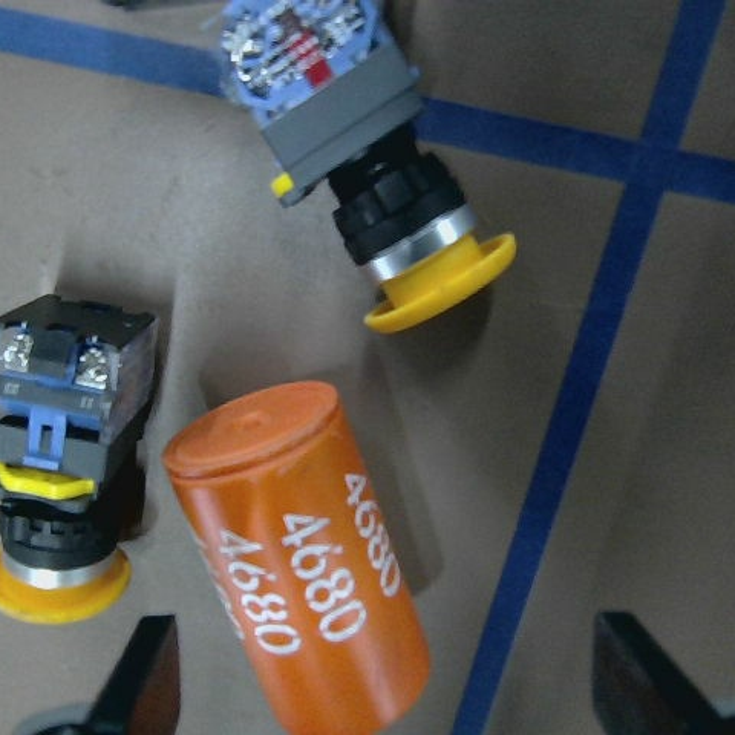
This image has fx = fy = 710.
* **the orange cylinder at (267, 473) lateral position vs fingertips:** 2.7 cm to the left.
